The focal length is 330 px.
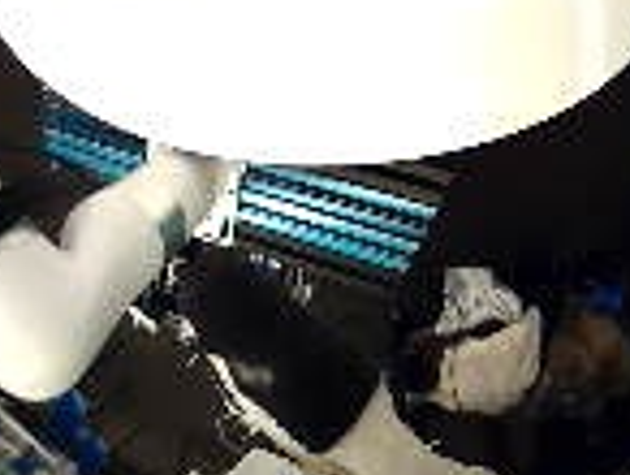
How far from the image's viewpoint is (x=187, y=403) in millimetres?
2193

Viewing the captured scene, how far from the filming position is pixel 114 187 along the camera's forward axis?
0.24m

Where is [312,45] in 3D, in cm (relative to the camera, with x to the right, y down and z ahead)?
(0.7, -16.3, 25.4)

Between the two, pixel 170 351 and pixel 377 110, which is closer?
pixel 377 110

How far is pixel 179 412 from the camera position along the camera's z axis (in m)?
2.29

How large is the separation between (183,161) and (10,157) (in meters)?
2.06

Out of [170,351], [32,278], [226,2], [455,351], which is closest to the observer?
[32,278]

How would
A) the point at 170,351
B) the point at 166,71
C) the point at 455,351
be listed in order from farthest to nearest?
the point at 170,351
the point at 455,351
the point at 166,71

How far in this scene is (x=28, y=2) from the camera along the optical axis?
0.23m

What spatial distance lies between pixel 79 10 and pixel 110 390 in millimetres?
3107

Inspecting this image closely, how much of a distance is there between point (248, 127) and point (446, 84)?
0.18 meters

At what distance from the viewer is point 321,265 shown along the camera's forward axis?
44.9cm

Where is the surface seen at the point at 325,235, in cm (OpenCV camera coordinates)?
(1.4, -0.2, 42.8)

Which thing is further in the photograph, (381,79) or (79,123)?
(79,123)

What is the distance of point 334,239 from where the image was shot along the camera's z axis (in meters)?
0.43

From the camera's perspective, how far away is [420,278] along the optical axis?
115.8cm

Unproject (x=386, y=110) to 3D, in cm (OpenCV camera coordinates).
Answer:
(6.7, -10.7, 27.6)

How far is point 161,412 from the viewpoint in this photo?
235.1cm

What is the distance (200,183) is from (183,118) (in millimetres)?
72

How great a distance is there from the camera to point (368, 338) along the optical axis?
1338 millimetres

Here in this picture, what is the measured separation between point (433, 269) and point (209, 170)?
3.194 feet

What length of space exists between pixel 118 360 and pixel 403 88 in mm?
2619

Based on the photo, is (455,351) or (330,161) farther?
(455,351)
